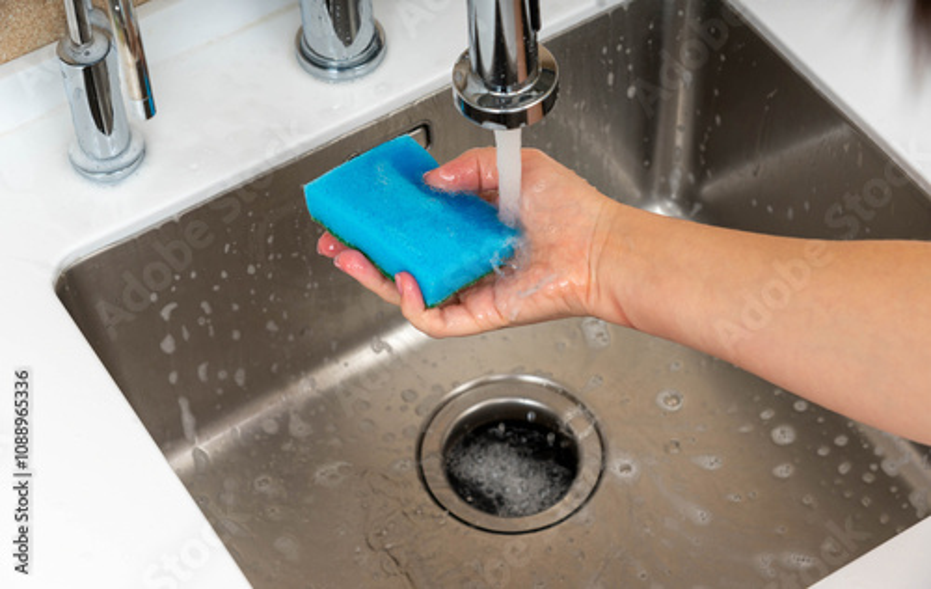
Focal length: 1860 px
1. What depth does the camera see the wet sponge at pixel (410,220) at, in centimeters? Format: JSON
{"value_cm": 91.6}
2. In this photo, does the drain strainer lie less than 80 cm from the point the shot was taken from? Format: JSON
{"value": false}
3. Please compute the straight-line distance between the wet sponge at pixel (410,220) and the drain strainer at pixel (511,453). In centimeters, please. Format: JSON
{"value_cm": 19.5}
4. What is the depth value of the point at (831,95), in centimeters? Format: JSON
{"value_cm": 98.8}
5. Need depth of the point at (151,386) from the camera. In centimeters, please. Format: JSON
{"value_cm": 100.1}
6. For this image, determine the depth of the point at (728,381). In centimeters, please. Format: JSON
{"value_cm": 106.2}
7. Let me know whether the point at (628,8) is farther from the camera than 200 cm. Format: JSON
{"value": false}
